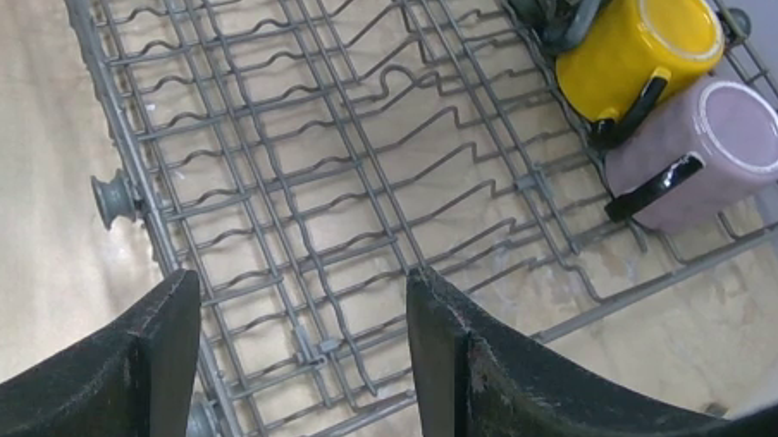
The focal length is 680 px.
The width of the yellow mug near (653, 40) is 3.0 inches.
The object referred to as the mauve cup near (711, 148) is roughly 5.0 inches long.
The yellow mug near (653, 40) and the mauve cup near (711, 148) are 3.3 inches apart.
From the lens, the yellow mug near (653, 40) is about 18.0 inches away.
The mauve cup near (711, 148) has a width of 3.2 inches.
